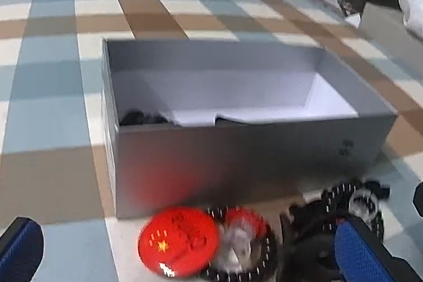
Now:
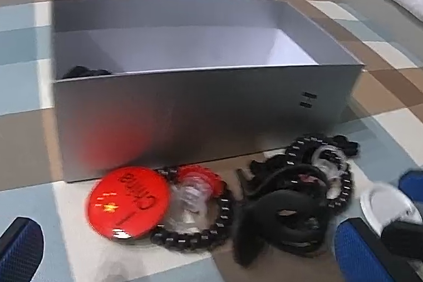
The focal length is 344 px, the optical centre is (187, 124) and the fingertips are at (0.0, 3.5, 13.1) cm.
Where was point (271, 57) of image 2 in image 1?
[309, 99]
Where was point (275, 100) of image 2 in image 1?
[317, 149]
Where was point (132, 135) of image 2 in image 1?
[184, 179]
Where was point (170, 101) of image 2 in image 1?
[222, 150]
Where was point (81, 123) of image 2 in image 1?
[137, 166]
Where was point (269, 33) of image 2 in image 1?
[308, 77]
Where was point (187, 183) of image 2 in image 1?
[235, 225]
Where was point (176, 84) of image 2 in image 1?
[229, 136]
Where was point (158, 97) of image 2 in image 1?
[212, 146]
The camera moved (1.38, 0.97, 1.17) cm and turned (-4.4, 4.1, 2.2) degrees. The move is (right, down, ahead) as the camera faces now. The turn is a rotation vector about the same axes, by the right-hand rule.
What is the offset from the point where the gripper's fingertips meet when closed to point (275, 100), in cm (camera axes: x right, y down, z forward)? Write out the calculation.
Same point in image 1: (317, 149)
Lens distortion: small
Without the rotation = (317, 149) rotated by (4.4, -4.1, -2.2) degrees = (290, 118)
Disparity in y = 118 - 100 = 18 px
Pixels from centre = 118 - 124 = -6 px
Depth = (focal length * move down - pixels from centre * move ahead) / disparity = (344 * 0.97 - (-6) * 1.17) / 18 = (333.68 - (-7.02)) / 18 = 340.7 / 18 = 18.9 cm
Right of the camera ≈ 5.0 cm
Down from the camera ≈ -1.3 cm
From the fingertips = (right, down, depth) - fingertips = (5.0, -1.3, 18.9) - (0.0, 3.5, 13.1) = (5.0, -4.8, 5.8) cm
Between the fingers? no
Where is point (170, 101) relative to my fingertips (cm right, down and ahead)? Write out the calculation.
Same point in image 1: (222, 150)
Lens distortion: small
Without the rotation = (222, 150) rotated by (4.4, -4.1, -2.2) degrees = (198, 123)
Disparity in x = 198 - 170 = 28 px
Pixels from centre = 198 - 187 = 11 px
Depth = (focal length * move right - pixels from centre * move ahead) / disparity = (344 * 1.38 - 11 * 1.17) / 28 = (474.72 - 12.87) / 28 = 461.85 / 28 = 16.5 cm
Right of the camera = (x - centre x) * depth / focal length = (170 - 187) * 16.5 / 344 = -0.8 cm
Down from the camera = (y - centre y) * depth / focal length = (101 - 124) * 16.5 / 344 = -1.1 cm
From the fingertips = (right, down, depth) - fingertips = (-0.8, -1.1, 16.5) - (0.0, 3.5, 13.1) = (-0.8, -4.6, 3.4) cm
Between the fingers? no
